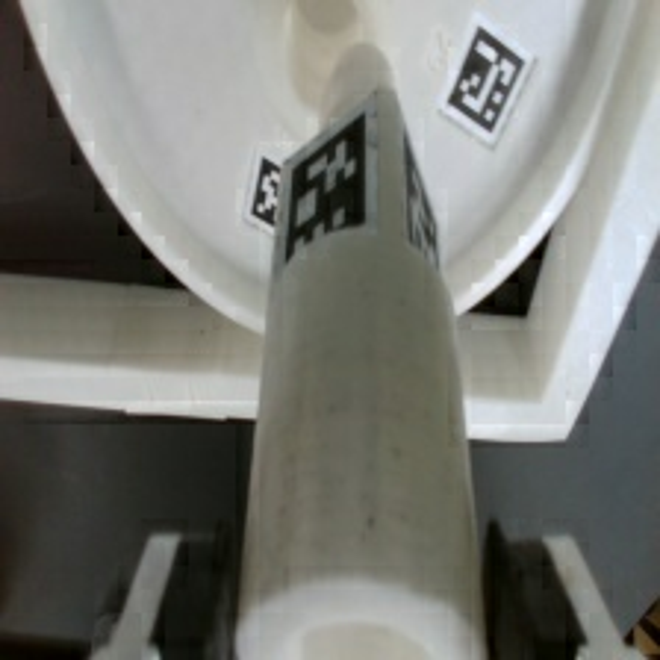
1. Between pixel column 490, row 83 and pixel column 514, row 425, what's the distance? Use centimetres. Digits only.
9.6
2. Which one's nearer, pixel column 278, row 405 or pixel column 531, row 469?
pixel column 278, row 405
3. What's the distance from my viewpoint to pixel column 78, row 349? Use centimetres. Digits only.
22.0
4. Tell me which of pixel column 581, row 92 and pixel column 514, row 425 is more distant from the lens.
pixel column 514, row 425
